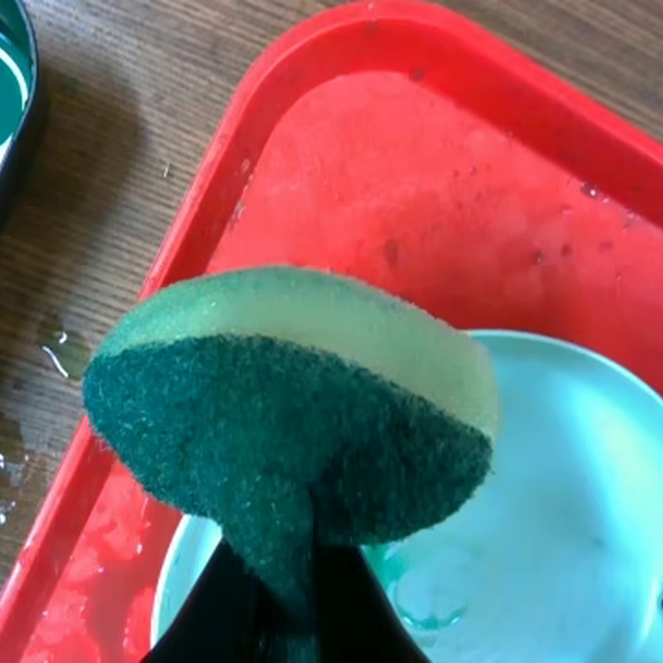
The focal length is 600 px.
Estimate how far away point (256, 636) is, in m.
0.073
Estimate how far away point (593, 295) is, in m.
0.194
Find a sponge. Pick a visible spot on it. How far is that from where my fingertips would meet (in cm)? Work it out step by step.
Where the fingertips would meet: at (286, 544), depth ≈ 9.5 cm
Sponge: at (291, 398), depth ≈ 7.0 cm
Ahead = object depth - fingertip depth = 7.0 - 9.5 = -2.5 cm
Right of the fingertips ≈ 0.1 cm
Down from the fingertips ≈ -2.6 cm
Distance = √(ahead² + right² + down²) = √((-2.5)² + 0.1² + (-2.6)²) = 3.6 cm
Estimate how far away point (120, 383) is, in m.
0.077
